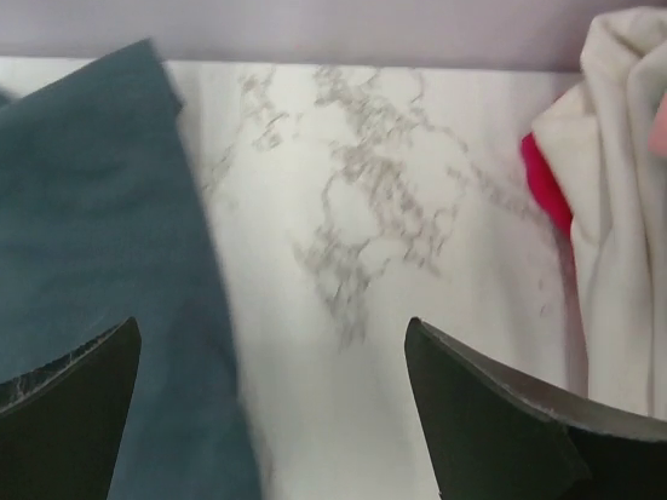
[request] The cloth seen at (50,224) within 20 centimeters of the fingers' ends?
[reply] Yes
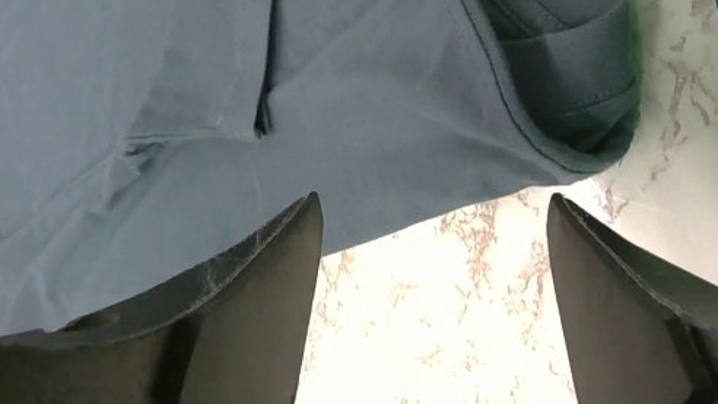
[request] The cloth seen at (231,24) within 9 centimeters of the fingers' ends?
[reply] No
